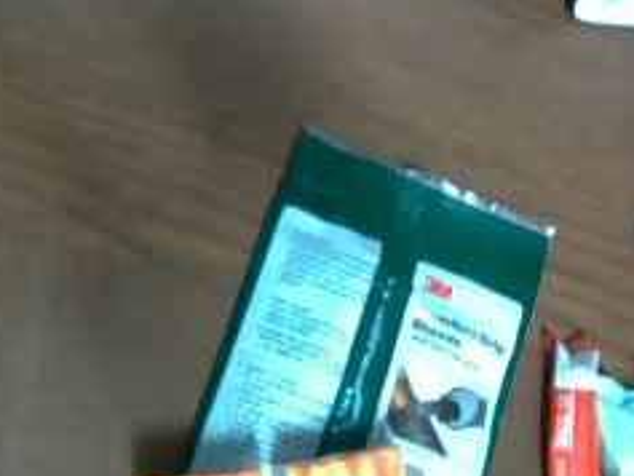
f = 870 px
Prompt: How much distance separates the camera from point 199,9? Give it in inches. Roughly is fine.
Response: 17 inches

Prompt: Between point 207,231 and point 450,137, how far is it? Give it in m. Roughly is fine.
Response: 0.14 meters

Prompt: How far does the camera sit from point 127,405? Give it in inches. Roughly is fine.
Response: 15 inches

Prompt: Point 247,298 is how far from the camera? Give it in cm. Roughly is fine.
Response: 40 centimeters

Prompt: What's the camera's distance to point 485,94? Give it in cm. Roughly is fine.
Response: 48 centimeters

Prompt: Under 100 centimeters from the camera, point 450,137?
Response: yes

